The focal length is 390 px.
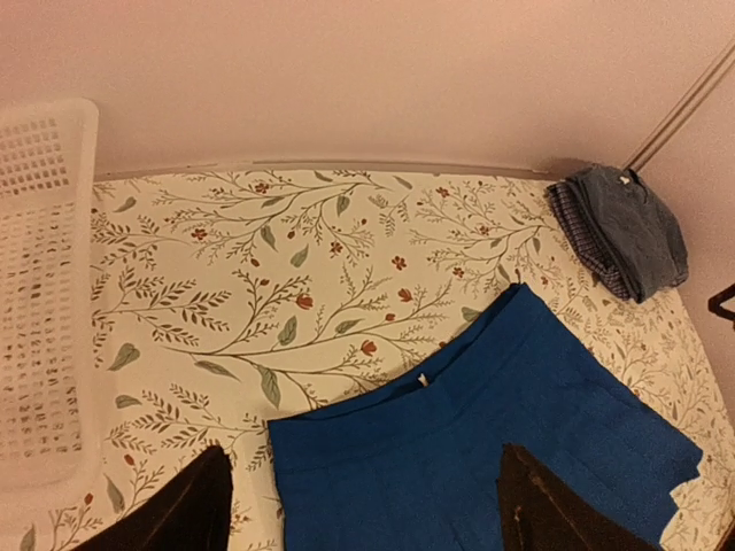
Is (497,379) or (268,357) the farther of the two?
(497,379)

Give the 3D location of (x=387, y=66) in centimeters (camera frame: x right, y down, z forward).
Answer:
(2.6, -22.2, 38.6)

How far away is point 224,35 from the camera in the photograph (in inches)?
11.82

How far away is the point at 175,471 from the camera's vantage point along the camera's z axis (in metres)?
0.253

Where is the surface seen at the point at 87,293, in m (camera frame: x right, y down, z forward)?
(-0.175, 0.015, 0.206)

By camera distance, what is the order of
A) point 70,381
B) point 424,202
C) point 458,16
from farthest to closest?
point 424,202 > point 458,16 > point 70,381

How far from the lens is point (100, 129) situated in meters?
0.332

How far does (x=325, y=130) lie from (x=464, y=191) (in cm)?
21.2

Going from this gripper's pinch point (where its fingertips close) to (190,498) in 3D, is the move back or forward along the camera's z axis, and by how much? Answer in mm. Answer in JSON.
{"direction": "back", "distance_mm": 26}

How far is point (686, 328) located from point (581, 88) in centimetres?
47.6

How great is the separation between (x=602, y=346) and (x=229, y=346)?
464mm

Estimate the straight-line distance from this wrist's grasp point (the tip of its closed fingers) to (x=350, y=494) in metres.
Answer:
0.220

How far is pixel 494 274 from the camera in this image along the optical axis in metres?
0.462

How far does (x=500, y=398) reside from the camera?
361 mm

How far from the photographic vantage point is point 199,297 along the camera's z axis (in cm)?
33.6

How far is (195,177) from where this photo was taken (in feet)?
1.325

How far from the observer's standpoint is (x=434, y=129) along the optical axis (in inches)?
19.49

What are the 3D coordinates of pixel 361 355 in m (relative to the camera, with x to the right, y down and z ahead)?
(-0.002, 0.078, 0.356)

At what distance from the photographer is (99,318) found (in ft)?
0.961

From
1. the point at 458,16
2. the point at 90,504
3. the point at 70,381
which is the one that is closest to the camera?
the point at 90,504

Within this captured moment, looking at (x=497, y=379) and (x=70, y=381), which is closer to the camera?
(x=70, y=381)

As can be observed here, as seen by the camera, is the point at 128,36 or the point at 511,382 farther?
the point at 511,382

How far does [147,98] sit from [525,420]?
1.647 feet

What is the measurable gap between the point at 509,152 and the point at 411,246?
27.9 centimetres

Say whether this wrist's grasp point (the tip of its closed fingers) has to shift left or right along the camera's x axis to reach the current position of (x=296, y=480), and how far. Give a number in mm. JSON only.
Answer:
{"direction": "left", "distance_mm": 51}

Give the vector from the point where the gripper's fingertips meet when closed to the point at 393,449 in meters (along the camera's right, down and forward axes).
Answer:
(0.024, 0.098, 0.211)

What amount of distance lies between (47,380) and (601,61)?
2.465ft
